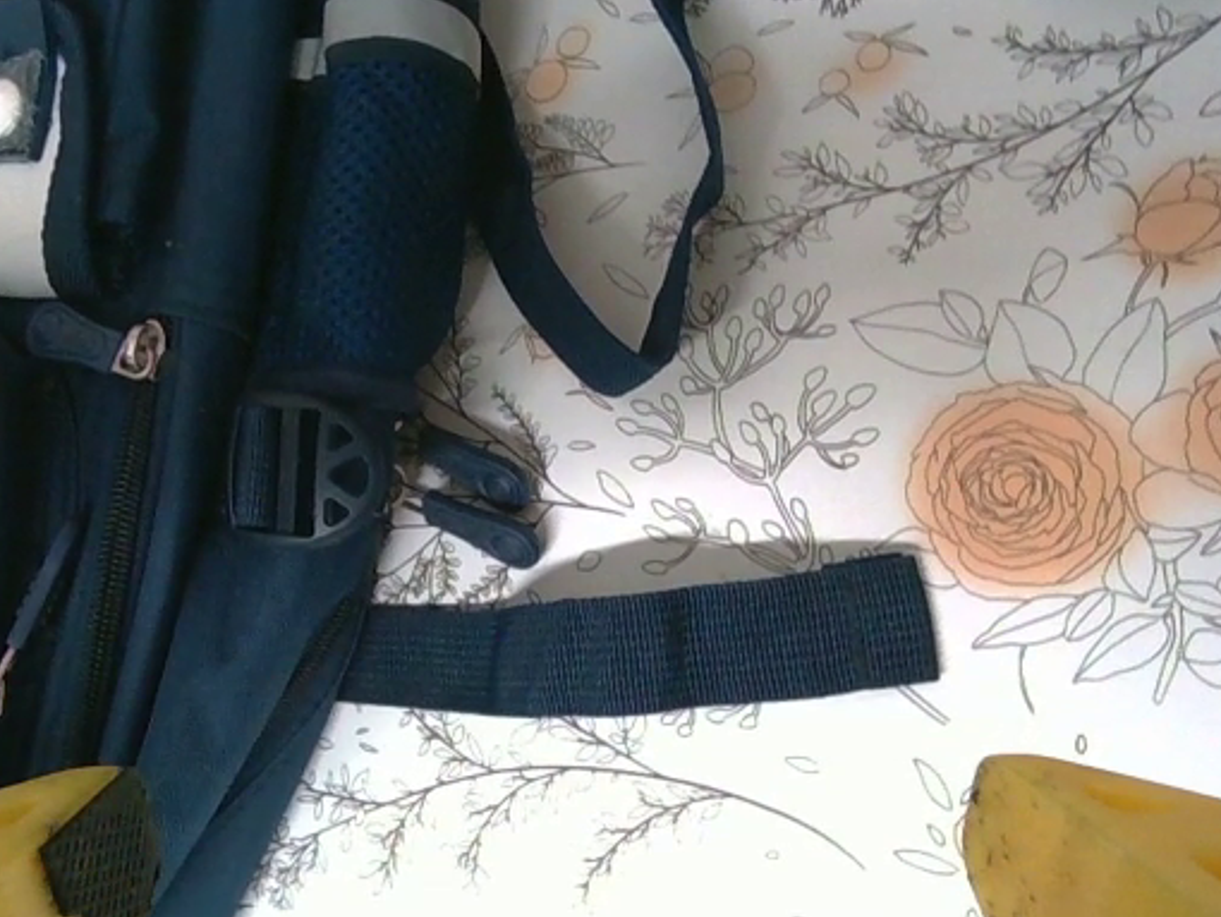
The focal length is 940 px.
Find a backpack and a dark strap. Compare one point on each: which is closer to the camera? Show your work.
Backpack: at (147, 149), depth ≈ 20.7 cm
Dark strap: at (843, 628), depth ≈ 18.4 cm
Comparison: 18.4 < 20.7
Closer: dark strap
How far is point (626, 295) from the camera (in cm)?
21.3
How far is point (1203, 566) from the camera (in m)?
0.159
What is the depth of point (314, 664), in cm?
21.9
